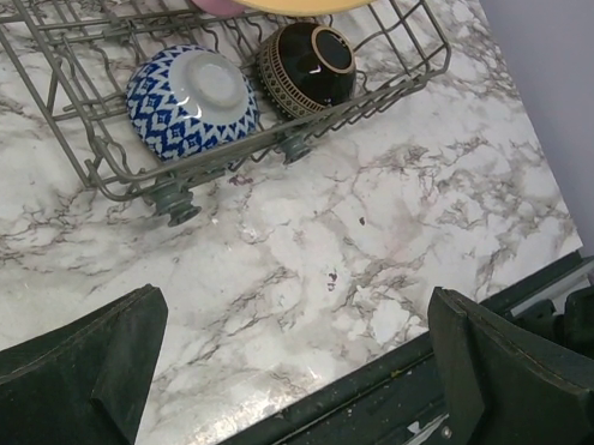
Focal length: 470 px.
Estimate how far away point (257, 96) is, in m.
0.49
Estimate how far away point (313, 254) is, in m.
0.47
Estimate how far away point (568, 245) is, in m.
0.76
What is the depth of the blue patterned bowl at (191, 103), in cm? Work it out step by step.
Physical span ≈ 10.2 cm
Edge pixels: (130, 118), (246, 79)
Apparent span = sqrt((246 - 130)^2 + (118 - 79)^2) = 122 px
Depth = focal length * physical span / apparent span = 470 * 10.2 / 122 = 39.3 cm
